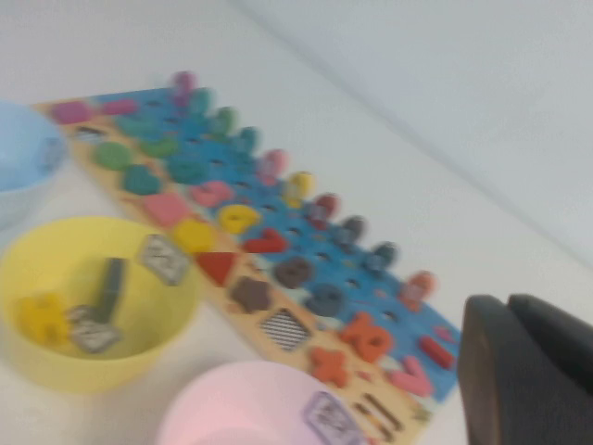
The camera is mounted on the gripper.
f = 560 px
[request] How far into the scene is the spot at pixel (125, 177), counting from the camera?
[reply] 19.4 in.
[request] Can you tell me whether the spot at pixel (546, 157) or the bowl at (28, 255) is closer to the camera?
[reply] The bowl at (28, 255).
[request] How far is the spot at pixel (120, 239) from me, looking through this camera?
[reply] 15.6 in.
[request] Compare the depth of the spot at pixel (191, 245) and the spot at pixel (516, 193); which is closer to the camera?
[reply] The spot at pixel (191, 245).
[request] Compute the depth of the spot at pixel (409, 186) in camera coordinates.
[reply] 26.6 in.
